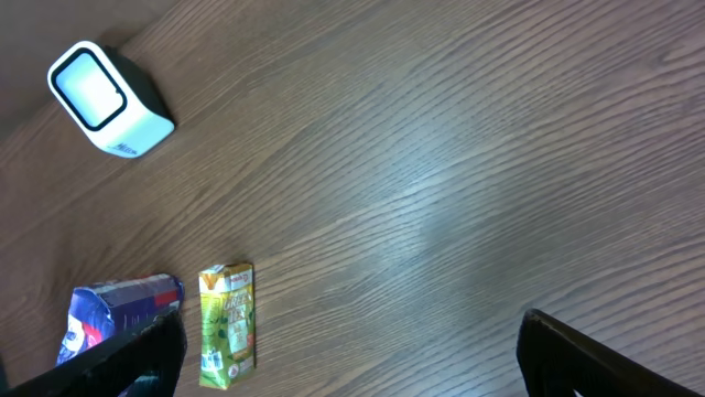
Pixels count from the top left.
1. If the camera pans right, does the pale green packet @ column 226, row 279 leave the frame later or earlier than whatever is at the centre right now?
Earlier.
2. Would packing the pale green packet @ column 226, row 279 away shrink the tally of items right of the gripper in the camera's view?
No.
